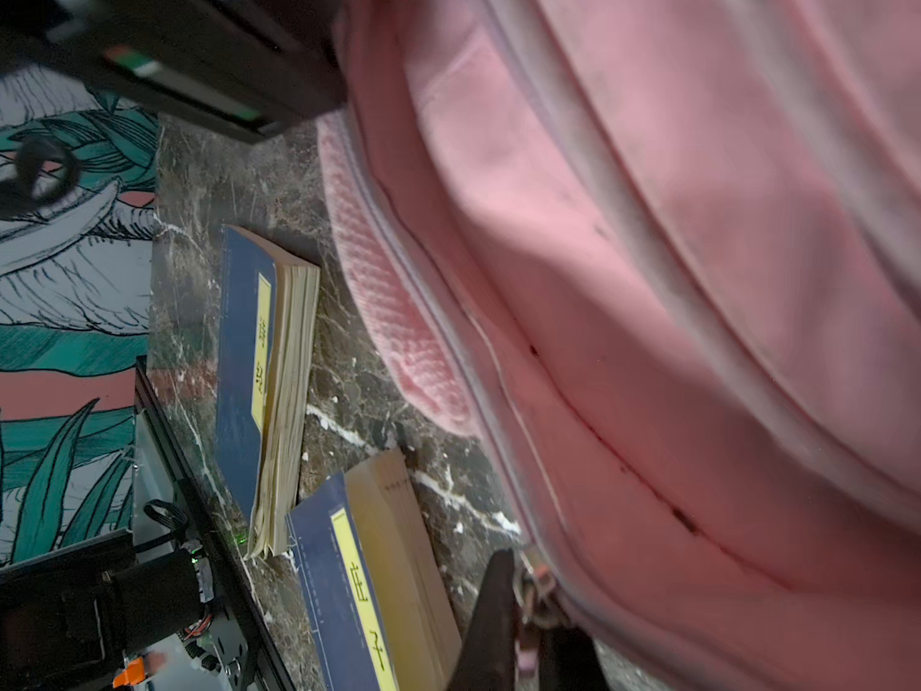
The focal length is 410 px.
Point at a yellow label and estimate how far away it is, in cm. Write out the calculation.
Pixel: (263, 284)
Edges: (257, 425), (264, 278)
Apparent size = sqrt((264 - 257)^2 + (425 - 278)^2) = 147 px
True size: about 9.0 cm
Distance from the camera = focal length * true size / apparent size = 410 * 9.0 / 147 = 25.1 cm
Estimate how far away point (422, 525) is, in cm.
19.7
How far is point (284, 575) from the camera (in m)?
0.300
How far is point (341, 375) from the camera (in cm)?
23.6
